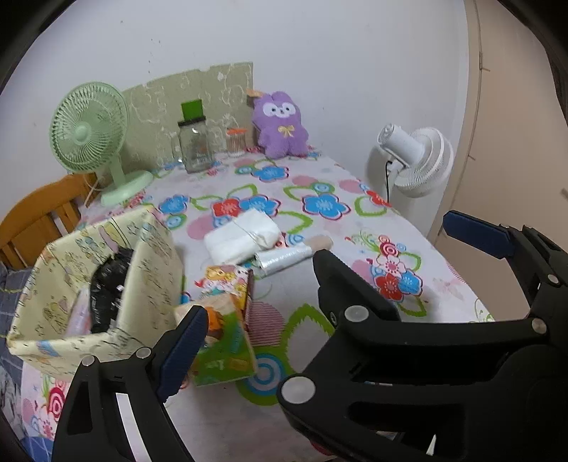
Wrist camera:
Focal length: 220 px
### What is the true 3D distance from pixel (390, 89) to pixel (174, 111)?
Close to 758 millimeters.

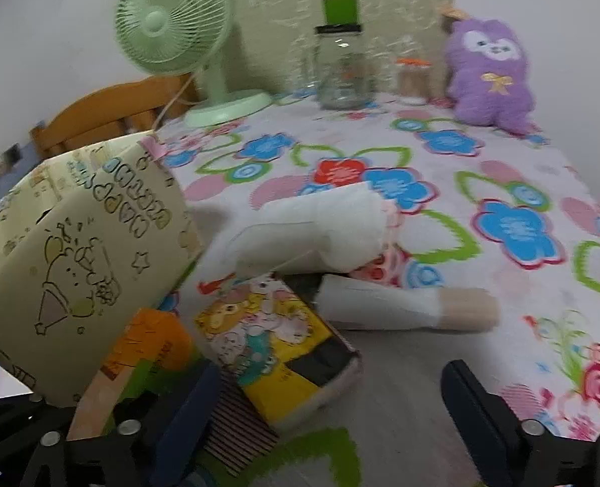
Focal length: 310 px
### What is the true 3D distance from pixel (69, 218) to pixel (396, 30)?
Close to 564 millimeters.

